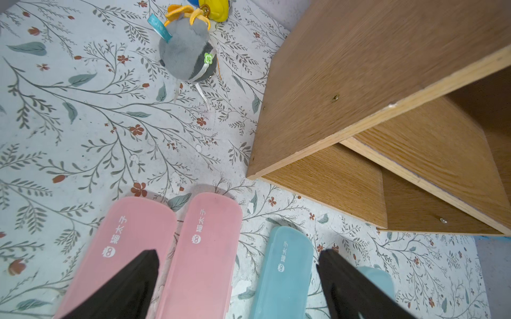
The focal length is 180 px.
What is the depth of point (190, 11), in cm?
24.6
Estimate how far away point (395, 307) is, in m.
0.06
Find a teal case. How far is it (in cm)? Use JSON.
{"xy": [284, 280], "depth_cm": 24.7}
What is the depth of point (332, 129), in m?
0.14
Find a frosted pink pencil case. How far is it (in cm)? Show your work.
Position in the image: (196, 295)
Endpoints: (174, 253), (233, 268)
Size in the image = √((233 - 174)² + (268 - 253)²) = 61 px
Physical size ≈ 7.3 cm
Distance from the camera = focal length × physical size / size in the image = 180 × 7.3 / 61 = 21.5 cm
